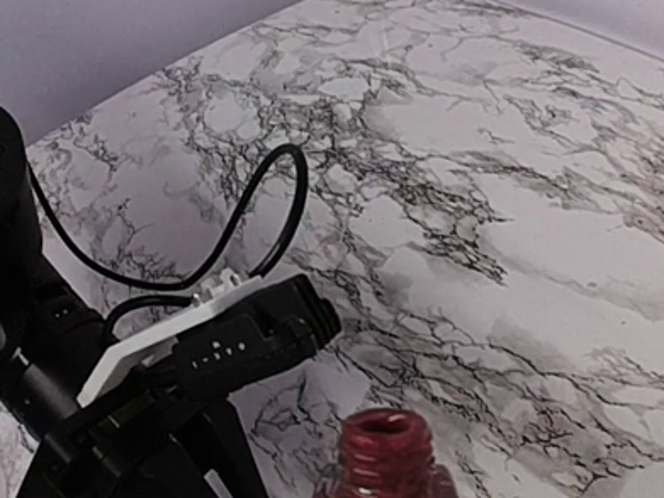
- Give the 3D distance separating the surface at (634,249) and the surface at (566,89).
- 20.6 centimetres.
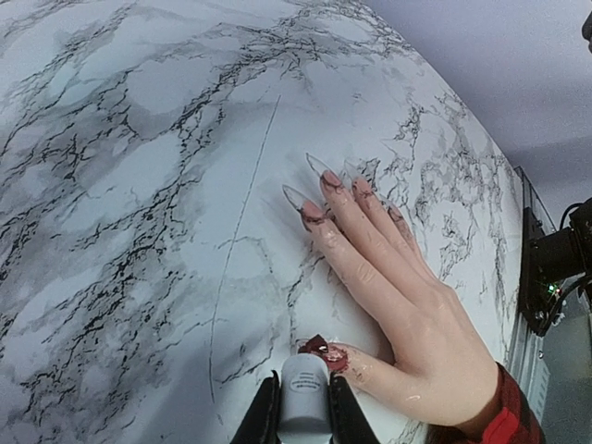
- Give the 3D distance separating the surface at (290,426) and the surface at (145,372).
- 7.2 centimetres.
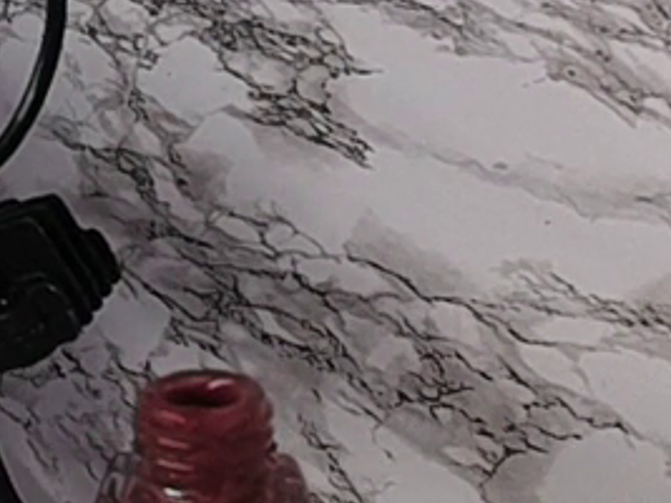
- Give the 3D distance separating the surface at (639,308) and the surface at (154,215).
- 19.6 centimetres.
